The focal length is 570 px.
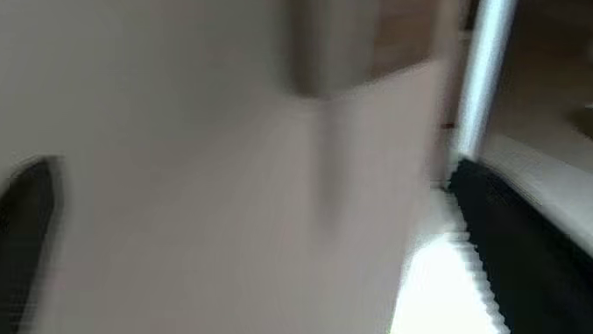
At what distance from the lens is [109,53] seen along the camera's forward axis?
0.655ft

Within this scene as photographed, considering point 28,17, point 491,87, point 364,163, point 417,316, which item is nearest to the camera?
point 28,17

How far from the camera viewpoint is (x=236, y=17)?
22.6 centimetres

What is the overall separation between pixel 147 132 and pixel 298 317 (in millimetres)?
205

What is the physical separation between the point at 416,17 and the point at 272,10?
2.73 inches

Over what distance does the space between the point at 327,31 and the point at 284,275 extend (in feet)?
0.538

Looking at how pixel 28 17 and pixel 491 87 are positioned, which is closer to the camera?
pixel 28 17

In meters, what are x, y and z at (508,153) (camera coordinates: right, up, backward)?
(0.522, 0.029, -1.530)

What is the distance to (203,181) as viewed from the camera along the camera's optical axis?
0.864 feet

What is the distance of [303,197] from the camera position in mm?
316

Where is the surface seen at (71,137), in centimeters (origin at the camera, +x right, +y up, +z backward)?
(-8.5, 1.1, -20.5)

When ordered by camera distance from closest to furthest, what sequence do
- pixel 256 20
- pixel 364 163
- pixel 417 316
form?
1. pixel 256 20
2. pixel 364 163
3. pixel 417 316

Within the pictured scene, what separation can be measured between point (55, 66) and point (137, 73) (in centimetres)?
3.3

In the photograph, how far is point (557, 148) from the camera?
1.540 meters

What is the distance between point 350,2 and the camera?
0.237 m

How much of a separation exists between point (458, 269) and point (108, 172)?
3.705 ft

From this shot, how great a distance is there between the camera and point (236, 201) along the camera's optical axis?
28.4cm

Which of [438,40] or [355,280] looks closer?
[438,40]

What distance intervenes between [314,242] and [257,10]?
16.1 cm

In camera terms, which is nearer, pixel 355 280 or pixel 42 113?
pixel 42 113

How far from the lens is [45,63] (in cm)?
18.5

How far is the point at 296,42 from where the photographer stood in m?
0.247

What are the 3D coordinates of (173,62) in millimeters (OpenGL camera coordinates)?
(-48, 40, -219)
